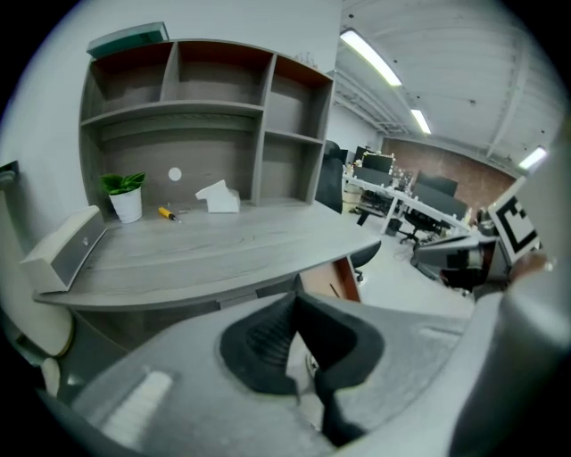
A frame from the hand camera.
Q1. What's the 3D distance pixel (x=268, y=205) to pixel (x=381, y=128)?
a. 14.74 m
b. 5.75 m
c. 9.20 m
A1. b.

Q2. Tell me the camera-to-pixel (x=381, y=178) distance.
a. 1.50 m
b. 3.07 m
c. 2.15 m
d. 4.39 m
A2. c.

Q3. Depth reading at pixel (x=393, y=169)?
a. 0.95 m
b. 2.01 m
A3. b.

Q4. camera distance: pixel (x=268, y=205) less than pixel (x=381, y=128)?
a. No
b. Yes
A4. b.

